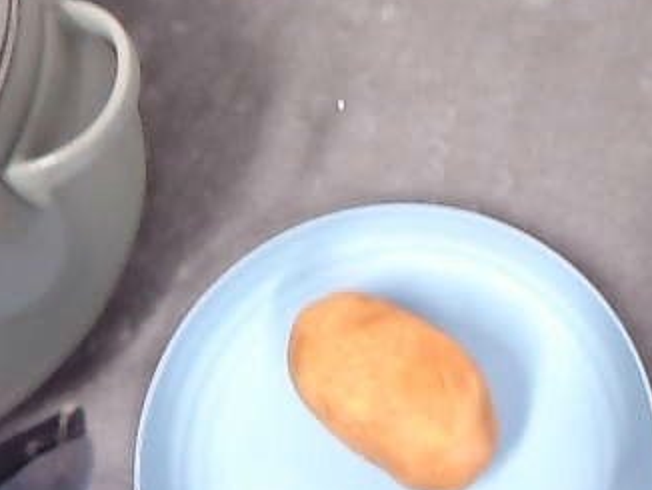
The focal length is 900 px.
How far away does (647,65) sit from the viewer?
1.353ft

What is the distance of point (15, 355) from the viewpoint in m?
0.355

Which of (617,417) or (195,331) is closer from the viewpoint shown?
(617,417)

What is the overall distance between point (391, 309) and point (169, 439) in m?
0.107

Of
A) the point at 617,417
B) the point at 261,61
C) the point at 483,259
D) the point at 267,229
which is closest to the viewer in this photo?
the point at 617,417

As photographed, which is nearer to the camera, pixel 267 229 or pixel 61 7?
pixel 61 7

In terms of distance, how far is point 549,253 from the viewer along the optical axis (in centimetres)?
35.8

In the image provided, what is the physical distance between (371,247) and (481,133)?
0.080 meters

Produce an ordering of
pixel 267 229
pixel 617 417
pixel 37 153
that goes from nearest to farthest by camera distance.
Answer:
pixel 37 153 < pixel 617 417 < pixel 267 229

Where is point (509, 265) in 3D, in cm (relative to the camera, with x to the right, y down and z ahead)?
(7.6, 0.8, 37.0)

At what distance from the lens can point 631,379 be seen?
0.336m

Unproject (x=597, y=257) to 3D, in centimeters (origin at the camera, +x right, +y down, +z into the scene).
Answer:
(11.7, 0.5, 38.0)

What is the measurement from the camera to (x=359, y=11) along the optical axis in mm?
455

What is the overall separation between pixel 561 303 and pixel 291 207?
132mm

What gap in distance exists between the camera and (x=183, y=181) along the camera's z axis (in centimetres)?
43.3

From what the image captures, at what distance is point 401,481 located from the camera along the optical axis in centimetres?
32.5

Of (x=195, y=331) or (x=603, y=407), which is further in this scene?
(x=195, y=331)

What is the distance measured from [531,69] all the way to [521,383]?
15.5 cm

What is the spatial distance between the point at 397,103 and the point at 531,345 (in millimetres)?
137

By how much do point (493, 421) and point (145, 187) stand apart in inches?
7.26

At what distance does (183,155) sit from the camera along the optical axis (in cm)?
43.9

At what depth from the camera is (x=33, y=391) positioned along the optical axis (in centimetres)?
40.2

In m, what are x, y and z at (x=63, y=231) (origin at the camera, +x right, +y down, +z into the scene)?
(-0.097, -0.005, 0.345)
